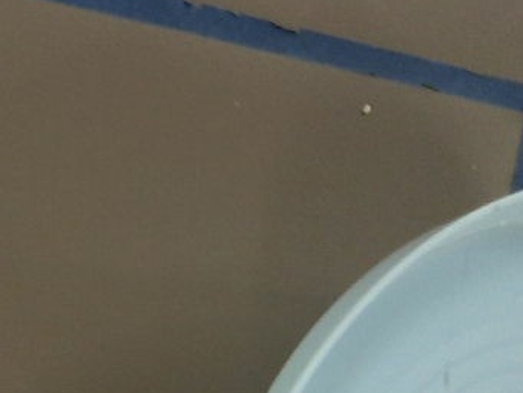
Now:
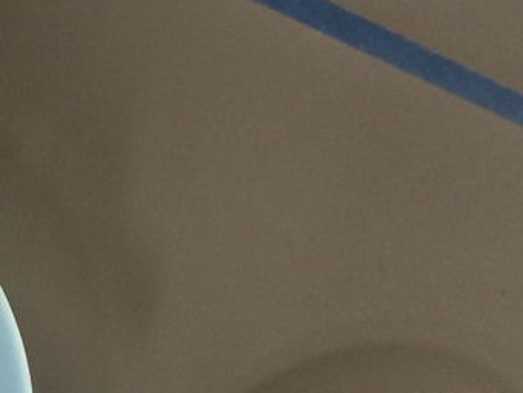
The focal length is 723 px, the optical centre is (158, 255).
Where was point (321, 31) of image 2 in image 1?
out of view
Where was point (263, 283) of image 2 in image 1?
out of view
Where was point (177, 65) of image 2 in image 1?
out of view
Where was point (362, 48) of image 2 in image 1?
out of view
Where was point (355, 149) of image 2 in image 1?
out of view
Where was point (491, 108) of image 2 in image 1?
out of view
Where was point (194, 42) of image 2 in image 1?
out of view
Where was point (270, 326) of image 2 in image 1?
out of view
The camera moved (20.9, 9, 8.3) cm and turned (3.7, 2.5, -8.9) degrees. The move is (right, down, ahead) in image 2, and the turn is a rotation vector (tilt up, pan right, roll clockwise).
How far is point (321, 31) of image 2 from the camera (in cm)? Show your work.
In image 1: out of view, so can't triangulate
Estimated depth ≈ 22.3 cm
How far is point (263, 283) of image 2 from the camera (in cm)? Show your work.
In image 1: out of view, so can't triangulate
Estimated depth ≈ 22.6 cm
